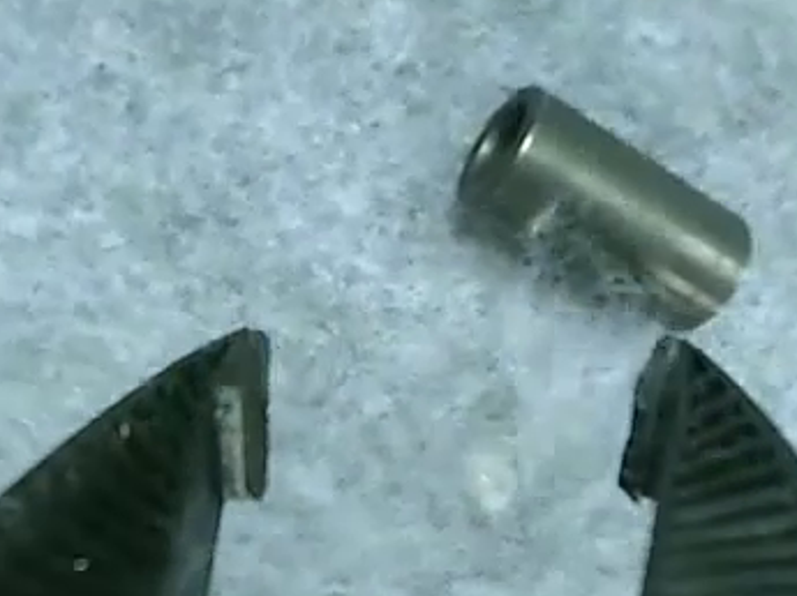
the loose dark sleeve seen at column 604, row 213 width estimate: 18 millimeters
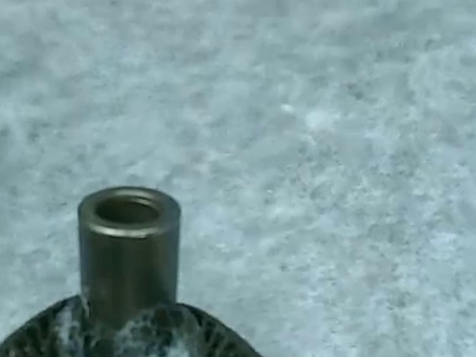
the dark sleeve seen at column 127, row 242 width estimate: 18 millimeters
